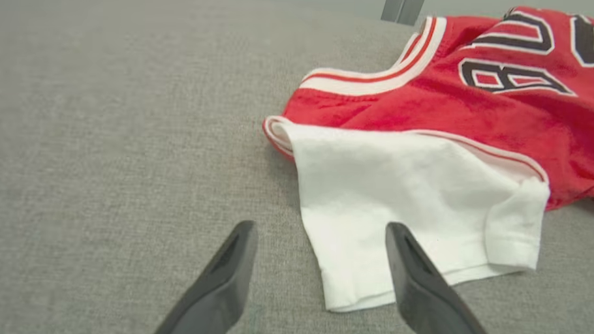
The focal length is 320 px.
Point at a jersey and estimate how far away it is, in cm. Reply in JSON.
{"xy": [531, 82], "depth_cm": 20.1}
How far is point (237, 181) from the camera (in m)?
0.17
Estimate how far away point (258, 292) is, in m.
0.14
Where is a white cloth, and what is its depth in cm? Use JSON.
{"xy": [429, 180], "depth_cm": 16.5}
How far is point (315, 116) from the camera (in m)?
0.20
